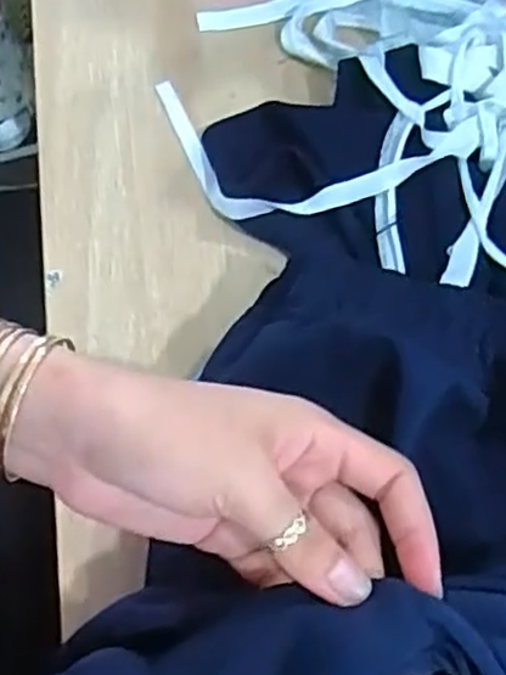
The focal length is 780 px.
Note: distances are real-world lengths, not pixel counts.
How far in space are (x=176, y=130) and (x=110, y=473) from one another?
277 millimetres

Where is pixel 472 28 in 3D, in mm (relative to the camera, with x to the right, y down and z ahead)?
(128, -180, 437)

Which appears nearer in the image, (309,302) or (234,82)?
(309,302)

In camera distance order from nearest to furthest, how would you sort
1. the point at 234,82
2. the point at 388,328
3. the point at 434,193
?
the point at 388,328 → the point at 434,193 → the point at 234,82

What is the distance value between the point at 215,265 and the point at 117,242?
0.057m

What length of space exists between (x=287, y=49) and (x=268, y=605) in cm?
36.2

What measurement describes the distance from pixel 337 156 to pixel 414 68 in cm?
8.0

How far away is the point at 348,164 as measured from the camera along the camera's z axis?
429 millimetres

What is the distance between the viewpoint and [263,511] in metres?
0.253

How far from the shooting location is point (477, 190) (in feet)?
1.383

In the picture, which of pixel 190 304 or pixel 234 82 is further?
pixel 234 82

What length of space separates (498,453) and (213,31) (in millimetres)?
338

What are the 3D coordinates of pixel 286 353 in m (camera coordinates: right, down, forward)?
(0.014, 0.006, 0.326)

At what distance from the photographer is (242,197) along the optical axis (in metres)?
0.431

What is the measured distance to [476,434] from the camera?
1.076 feet

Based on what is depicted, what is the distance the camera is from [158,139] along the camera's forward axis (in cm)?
47.8

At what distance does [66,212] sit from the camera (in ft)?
1.490

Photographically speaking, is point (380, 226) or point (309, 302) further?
point (380, 226)

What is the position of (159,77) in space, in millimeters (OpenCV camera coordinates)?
(-59, -166, 497)

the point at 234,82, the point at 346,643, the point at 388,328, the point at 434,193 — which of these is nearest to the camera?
the point at 346,643

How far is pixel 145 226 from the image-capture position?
45.3cm

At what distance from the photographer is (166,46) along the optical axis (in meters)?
0.500

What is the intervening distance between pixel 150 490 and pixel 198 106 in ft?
0.986
